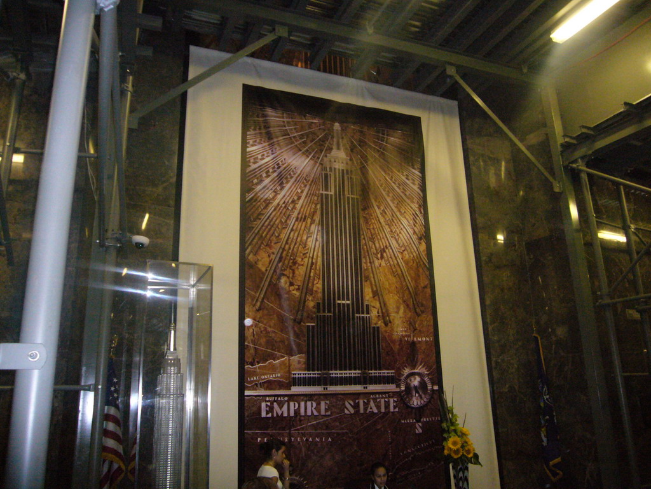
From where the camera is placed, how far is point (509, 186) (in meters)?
6.47

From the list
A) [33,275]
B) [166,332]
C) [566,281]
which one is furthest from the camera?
[566,281]

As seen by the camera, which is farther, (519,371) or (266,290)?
(519,371)

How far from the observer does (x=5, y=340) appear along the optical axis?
357cm

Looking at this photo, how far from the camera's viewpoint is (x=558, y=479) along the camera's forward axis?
5234 millimetres

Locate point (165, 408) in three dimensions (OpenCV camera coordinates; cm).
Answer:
(-101, 103, 304)

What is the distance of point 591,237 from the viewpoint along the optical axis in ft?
18.1

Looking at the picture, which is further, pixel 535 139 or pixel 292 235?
pixel 535 139

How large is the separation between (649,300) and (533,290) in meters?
1.23

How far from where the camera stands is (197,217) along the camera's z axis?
477 cm

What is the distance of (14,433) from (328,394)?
4001mm

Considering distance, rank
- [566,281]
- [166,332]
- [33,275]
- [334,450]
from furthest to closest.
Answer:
[566,281] → [334,450] → [166,332] → [33,275]

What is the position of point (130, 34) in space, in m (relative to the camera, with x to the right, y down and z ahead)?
(-1.48, -1.60, 3.66)

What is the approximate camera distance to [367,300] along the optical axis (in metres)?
5.27

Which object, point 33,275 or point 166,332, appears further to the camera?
point 166,332

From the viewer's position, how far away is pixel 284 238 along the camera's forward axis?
510 cm

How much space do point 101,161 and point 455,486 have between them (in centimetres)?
471

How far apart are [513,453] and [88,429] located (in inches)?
176

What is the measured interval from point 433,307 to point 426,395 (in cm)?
98

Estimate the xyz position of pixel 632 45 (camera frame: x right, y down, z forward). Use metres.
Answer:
(3.27, -2.11, 5.12)

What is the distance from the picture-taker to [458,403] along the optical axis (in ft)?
17.5

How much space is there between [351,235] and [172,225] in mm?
1925

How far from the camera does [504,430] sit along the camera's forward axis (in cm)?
550
